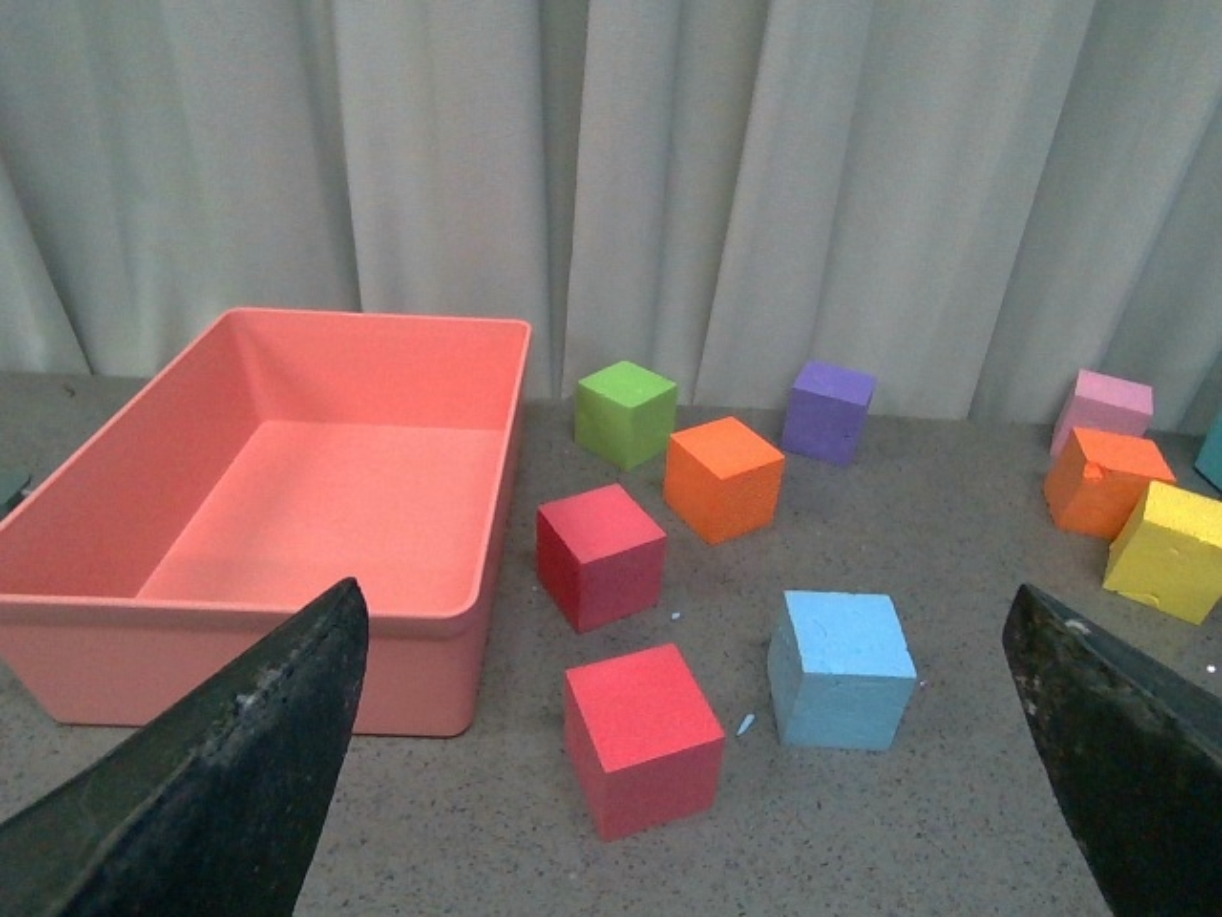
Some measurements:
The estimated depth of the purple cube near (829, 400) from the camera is 63.7 cm.
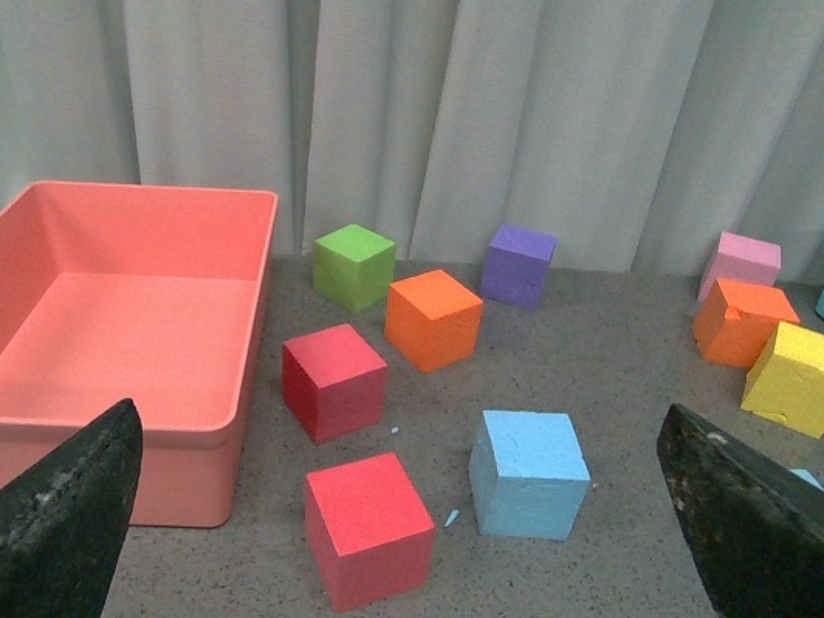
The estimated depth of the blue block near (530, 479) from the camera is 38.5 cm.
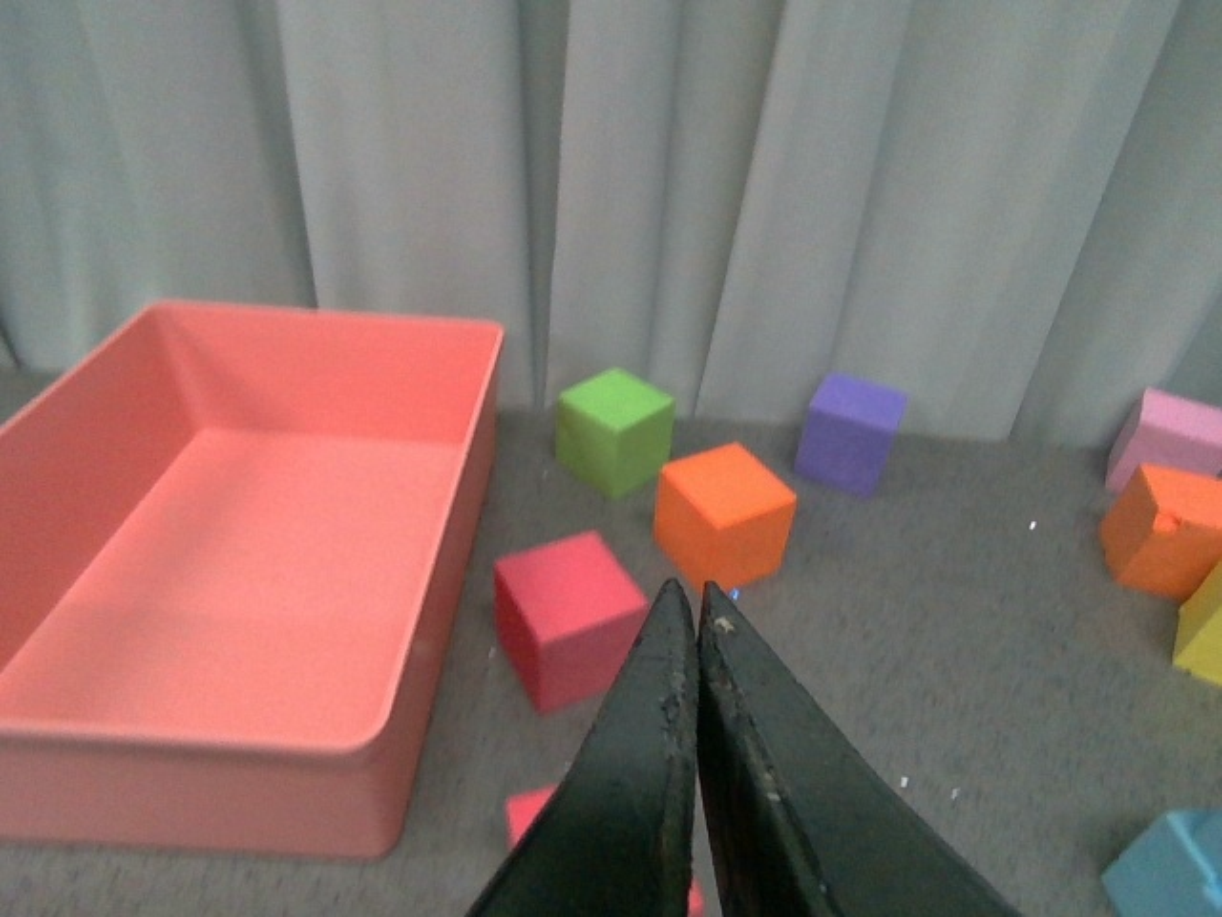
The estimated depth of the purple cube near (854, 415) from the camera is 54.6 cm.
